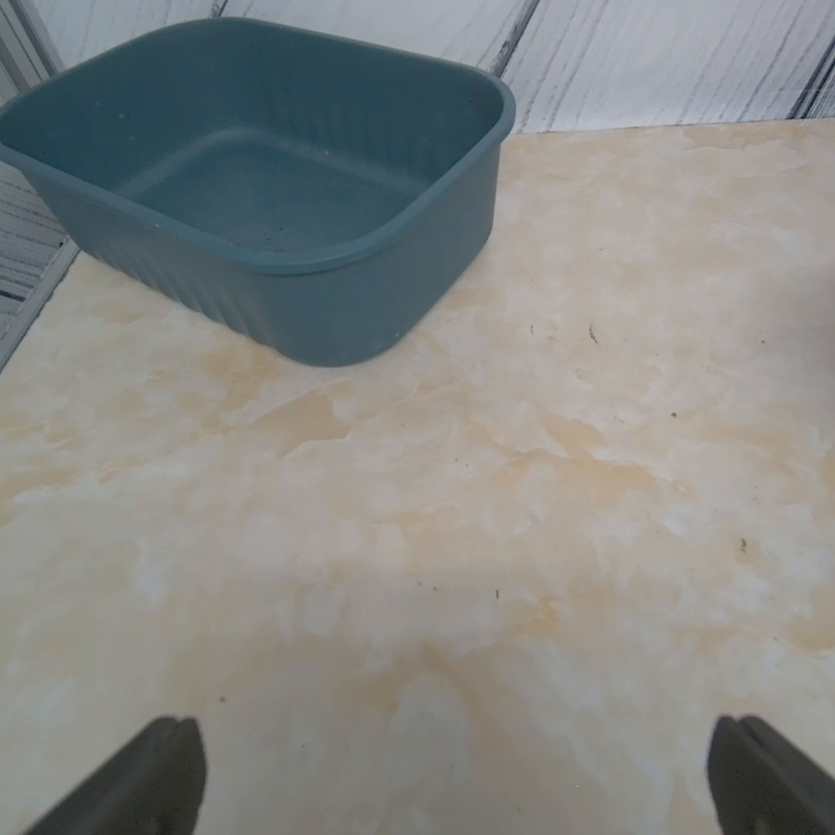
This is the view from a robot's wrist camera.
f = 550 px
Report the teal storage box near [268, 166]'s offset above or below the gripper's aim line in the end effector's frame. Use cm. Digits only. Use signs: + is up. 6.4
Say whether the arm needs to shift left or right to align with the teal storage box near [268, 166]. left
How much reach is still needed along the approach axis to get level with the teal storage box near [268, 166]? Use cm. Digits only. 31.8
